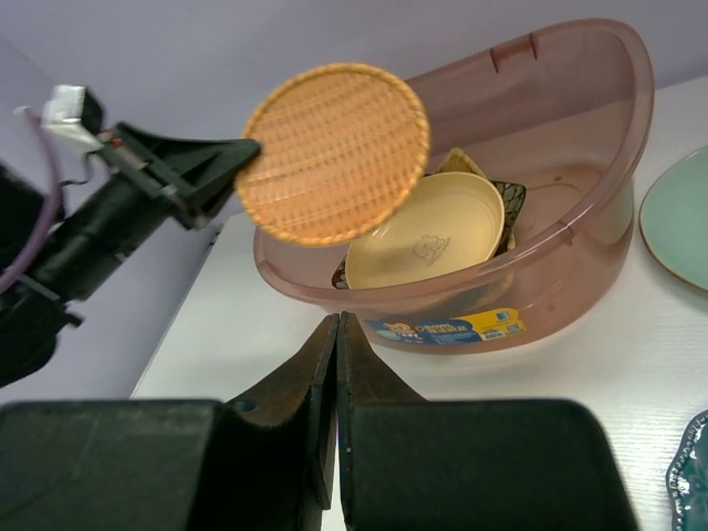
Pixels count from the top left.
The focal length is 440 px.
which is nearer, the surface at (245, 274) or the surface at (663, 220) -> The surface at (663, 220).
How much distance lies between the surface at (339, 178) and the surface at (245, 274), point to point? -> Approx. 442 millimetres.
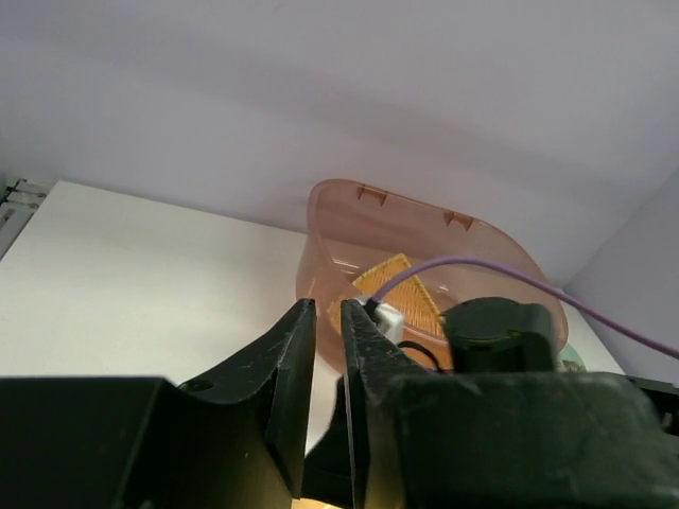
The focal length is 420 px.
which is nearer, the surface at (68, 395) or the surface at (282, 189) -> The surface at (68, 395).
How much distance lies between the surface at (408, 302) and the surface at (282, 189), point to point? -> Approx. 294 millimetres.
